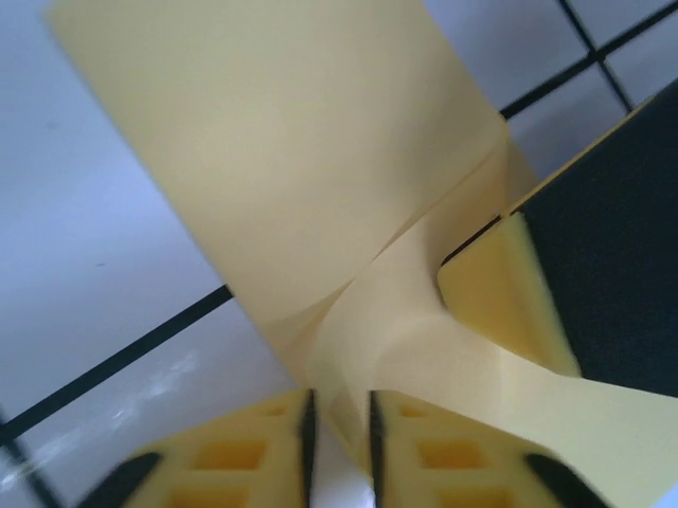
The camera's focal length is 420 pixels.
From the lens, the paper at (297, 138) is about 11.4 centimetres away.
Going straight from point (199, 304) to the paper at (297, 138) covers 5.1 centimetres.
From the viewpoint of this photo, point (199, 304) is 10.5 centimetres away.
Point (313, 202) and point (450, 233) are 4.1 centimetres apart.
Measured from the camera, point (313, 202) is 11.3 centimetres away.
